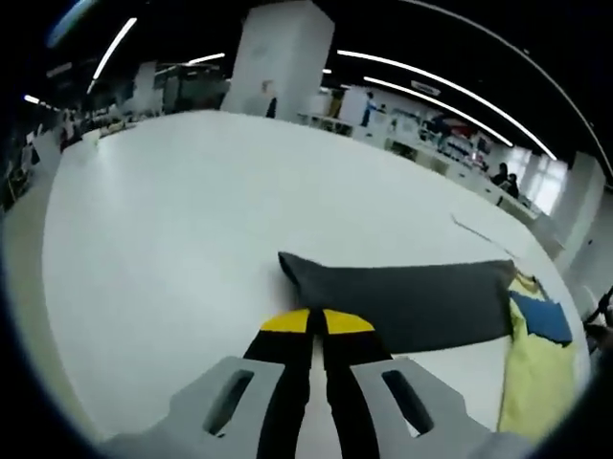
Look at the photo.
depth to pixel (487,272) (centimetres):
24.8
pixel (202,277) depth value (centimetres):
15.9
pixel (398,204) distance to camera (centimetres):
38.9
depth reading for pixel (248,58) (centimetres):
204.0
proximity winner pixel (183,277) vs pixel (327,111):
pixel (183,277)
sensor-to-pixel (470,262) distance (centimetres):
27.1
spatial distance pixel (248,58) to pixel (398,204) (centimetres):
303.7
